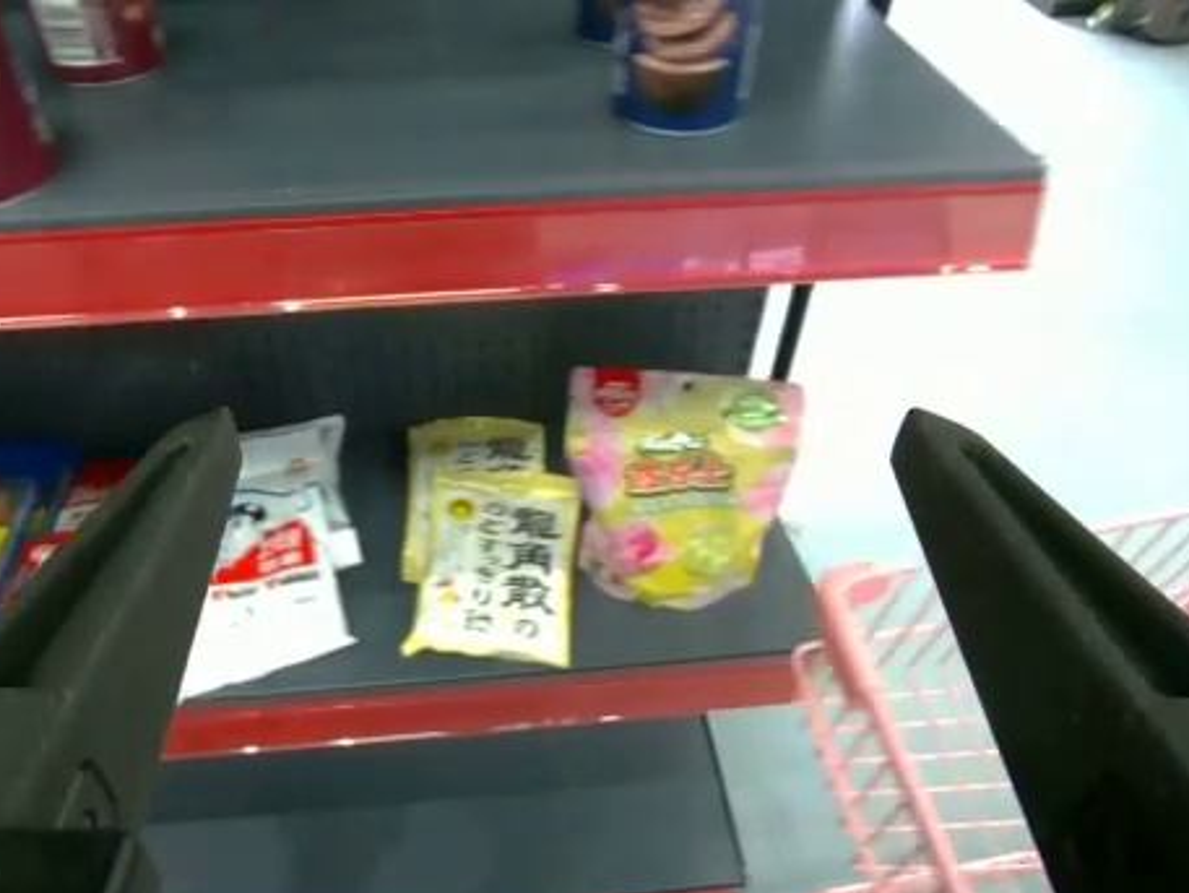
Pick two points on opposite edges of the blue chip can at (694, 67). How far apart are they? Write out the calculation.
Actual size ≈ 6.3 cm
Edge pixels: (617, 67), (753, 67)
Size in pixels = 753 - 617 = 136 px
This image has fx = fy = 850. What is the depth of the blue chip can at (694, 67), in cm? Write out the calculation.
Depth = focal length · actual size / size in pixels = 850 · 6.3 / 136 = 39.4 cm
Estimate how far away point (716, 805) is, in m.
1.01
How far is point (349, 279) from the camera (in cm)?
37.7
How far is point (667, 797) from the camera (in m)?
1.01
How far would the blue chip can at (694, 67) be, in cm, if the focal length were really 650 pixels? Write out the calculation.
Depth = focal length · actual size / size in pixels = 650 · 6.3 / 136 = 30.1 cm
